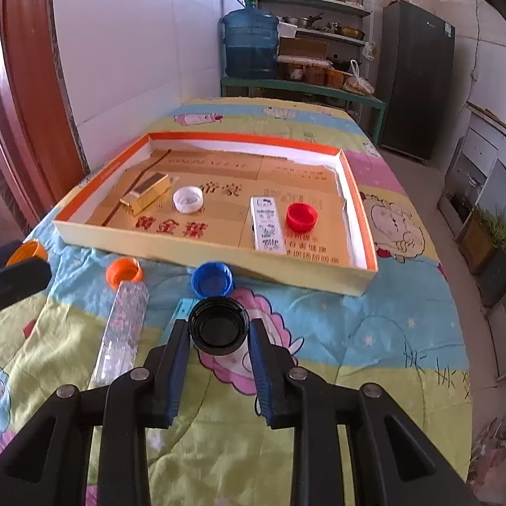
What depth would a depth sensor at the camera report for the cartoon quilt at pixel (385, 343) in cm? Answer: 15 centimetres
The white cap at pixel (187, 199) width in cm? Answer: 3 centimetres
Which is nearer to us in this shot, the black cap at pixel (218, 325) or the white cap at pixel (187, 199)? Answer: the black cap
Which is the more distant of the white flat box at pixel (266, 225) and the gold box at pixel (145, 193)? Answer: the gold box
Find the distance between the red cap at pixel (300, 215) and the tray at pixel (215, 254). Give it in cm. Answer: 11 centimetres
